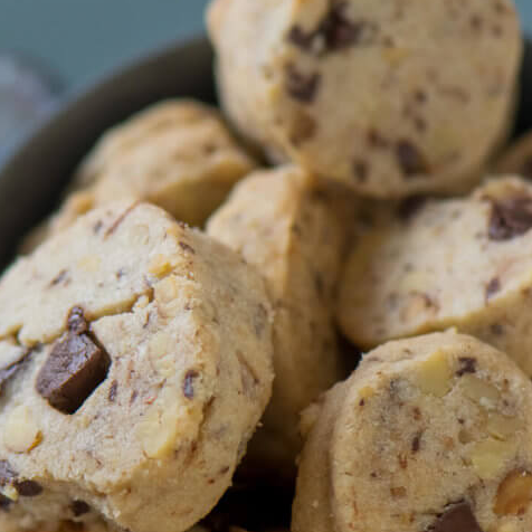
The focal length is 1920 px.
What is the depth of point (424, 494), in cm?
22.5
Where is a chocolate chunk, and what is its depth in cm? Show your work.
Pixel: (72, 367)
Edge pixels: (59, 409), (82, 309)
Size in pixels = √((82 - 59)² + (409 - 309)²) = 103 px
Actual size ≈ 1.2 cm
Distance from the camera = focal length × actual size / size in pixels = 1920 × 1.2 / 103 = 22.4 cm
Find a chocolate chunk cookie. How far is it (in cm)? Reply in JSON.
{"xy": [106, 385], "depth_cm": 22.5}
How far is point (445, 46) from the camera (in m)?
0.255
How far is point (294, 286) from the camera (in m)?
0.245
